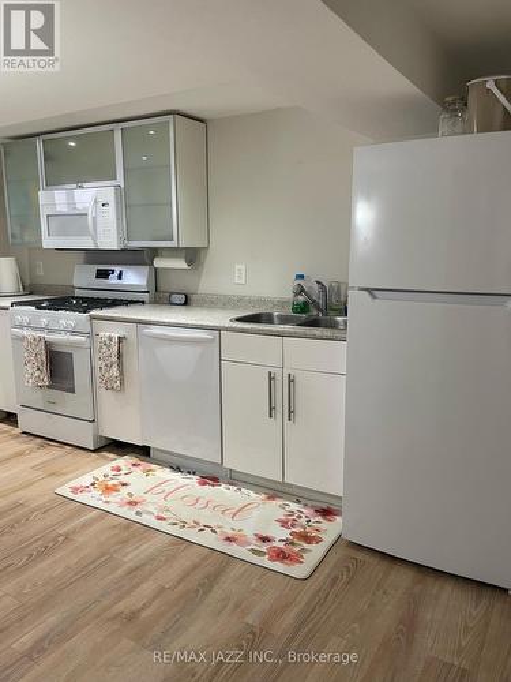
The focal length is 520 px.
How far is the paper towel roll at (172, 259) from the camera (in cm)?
346.3
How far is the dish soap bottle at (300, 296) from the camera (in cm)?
302.9
